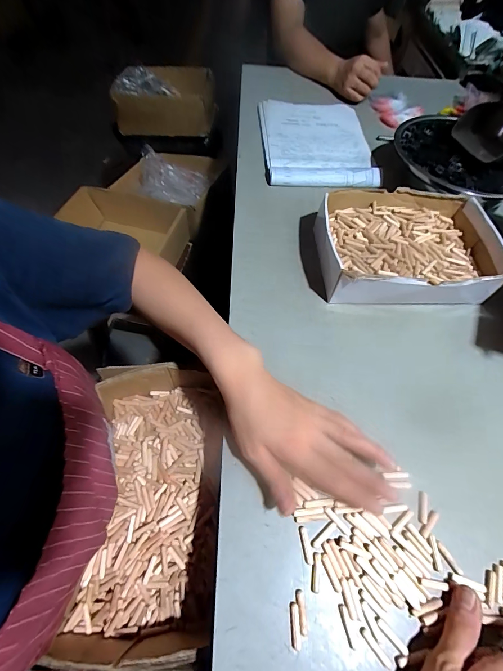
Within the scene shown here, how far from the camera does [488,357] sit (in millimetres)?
417

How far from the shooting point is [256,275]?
46.5 cm

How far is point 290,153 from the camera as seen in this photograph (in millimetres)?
609

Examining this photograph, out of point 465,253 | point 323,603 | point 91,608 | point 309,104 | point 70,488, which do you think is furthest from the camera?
point 309,104

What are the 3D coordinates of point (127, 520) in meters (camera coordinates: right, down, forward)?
(-0.146, 0.217, 0.373)

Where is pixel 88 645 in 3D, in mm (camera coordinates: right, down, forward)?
(-169, 320, 328)

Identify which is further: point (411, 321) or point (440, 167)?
point (440, 167)

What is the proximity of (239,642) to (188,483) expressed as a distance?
0.158 meters

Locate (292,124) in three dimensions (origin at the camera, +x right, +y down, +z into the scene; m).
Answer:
(0.087, -0.443, 0.667)

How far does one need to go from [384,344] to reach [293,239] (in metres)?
0.215

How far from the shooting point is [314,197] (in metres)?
0.562

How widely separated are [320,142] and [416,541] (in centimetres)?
67.7

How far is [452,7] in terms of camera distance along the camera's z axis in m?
1.094

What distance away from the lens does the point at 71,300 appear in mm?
322

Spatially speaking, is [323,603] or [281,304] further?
[281,304]

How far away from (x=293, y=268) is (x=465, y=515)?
0.360m

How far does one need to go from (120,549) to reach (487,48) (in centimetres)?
143.5

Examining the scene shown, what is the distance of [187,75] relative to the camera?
1026 millimetres

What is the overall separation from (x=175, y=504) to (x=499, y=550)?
339mm

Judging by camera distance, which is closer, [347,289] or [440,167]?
[347,289]

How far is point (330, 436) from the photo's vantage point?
1.024 ft

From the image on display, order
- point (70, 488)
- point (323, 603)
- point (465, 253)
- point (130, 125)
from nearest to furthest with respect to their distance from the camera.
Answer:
point (70, 488) → point (323, 603) → point (465, 253) → point (130, 125)

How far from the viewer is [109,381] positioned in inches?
16.62
